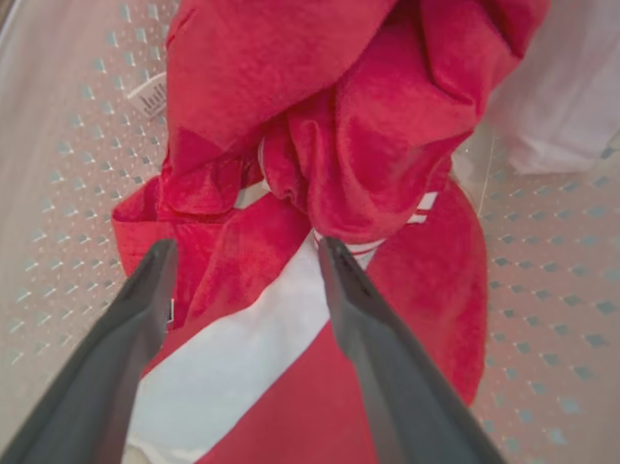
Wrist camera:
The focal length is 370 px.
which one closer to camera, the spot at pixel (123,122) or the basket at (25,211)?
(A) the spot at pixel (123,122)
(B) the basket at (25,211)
(B)
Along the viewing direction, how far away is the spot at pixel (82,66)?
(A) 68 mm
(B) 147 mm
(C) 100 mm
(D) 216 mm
(B)
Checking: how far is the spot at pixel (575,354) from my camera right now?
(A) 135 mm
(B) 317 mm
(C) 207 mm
(A)
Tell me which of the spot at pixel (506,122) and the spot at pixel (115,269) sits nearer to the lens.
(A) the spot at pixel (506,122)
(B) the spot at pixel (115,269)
(A)
